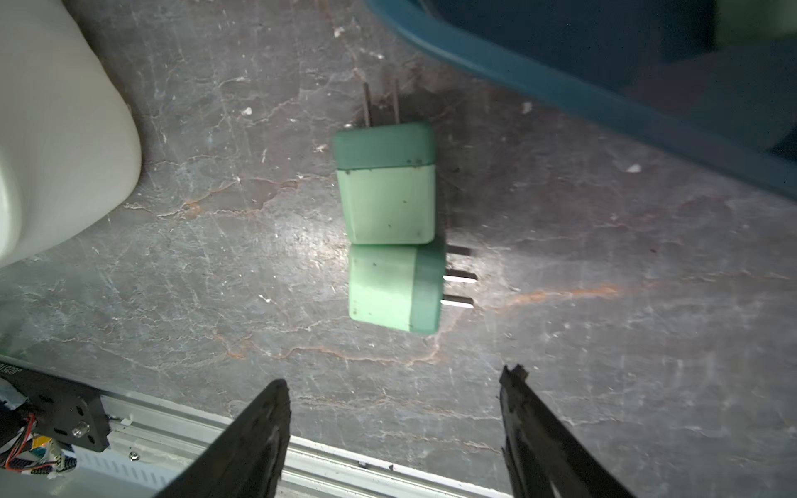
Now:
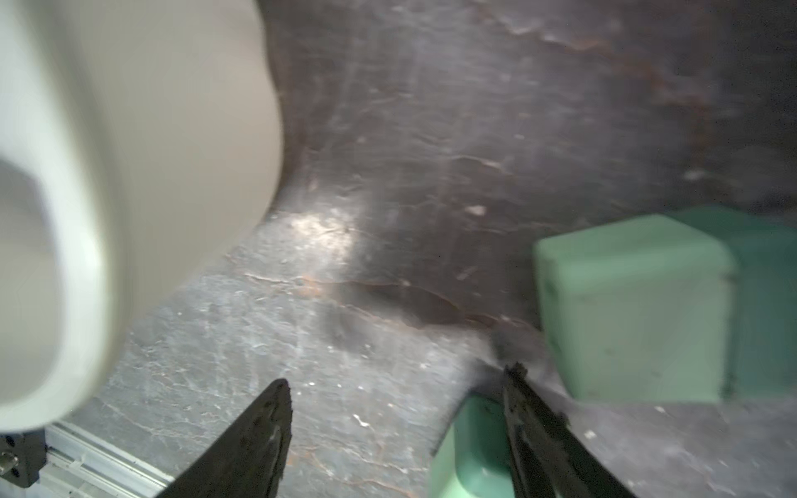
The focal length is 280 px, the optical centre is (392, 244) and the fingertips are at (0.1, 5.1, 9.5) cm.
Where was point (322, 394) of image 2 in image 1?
[235, 287]
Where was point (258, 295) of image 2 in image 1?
[170, 228]
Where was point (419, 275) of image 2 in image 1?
[242, 169]
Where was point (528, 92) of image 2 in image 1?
[234, 29]
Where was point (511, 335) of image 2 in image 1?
[309, 187]
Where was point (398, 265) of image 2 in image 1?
[228, 169]
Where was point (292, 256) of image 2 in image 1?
[175, 190]
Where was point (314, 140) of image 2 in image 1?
[152, 109]
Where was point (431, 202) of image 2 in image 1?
[224, 118]
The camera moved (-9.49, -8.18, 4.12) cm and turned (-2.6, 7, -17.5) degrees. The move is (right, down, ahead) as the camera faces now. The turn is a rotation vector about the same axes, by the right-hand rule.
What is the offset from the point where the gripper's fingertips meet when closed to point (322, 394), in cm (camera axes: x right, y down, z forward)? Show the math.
Same point in image 1: (235, 287)
Lens distortion: small
Without the rotation = (235, 287) rotated by (2.6, -7, 17.5) degrees = (183, 219)
Parallax in y = 219 - 394 = -175 px
Pixels from centre = 219 - 244 = -25 px
Depth = (focal length × move down - pixels from centre × move ahead) / parallax = (280 × (-8.18) - (-25) × 4.12) / (-175) = (-2290.4 - (-103)) / (-175) = -2187.4 / (-175) = 12.5 cm
Right of the camera ≈ -3.1 cm
Down from the camera ≈ 6.3 cm
From the fingertips = (right, down, depth) - fingertips = (-3.1, 6.3, 12.5) - (0.1, 5.1, 9.5) = (-3.2, 1.2, 3.0) cm
Between the fingers? no
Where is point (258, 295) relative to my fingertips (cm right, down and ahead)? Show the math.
Same point in image 1: (170, 228)
Lens distortion: small
Without the rotation = (170, 228) rotated by (2.6, -7, 17.5) degrees = (126, 133)
Parallax in y = 133 - 295 = -162 px
Pixels from centre = 133 - 244 = -111 px
Depth = (focal length × move down - pixels from centre × move ahead) / parallax = (280 × (-8.18) - (-111) × 4.12) / (-162) = (-2290.4 - (-457.32)) / (-162) = -1833.08 / (-162) = 11.3 cm
Right of the camera ≈ -5.4 cm
Down from the camera ≈ 1.9 cm
From the fingertips = (right, down, depth) - fingertips = (-5.4, 1.9, 11.3) - (0.1, 5.1, 9.5) = (-5.5, -3.2, 1.8) cm
Between the fingers? no
